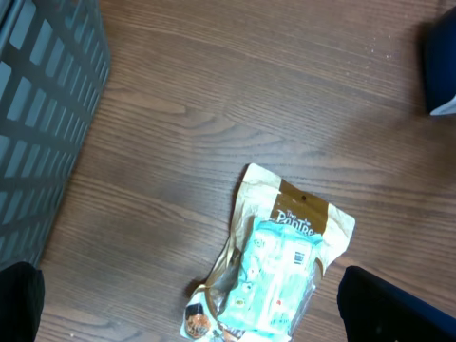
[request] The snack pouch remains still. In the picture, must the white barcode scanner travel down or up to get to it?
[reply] down
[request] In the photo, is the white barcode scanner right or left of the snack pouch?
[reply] right
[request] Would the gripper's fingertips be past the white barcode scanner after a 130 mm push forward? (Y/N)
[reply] N
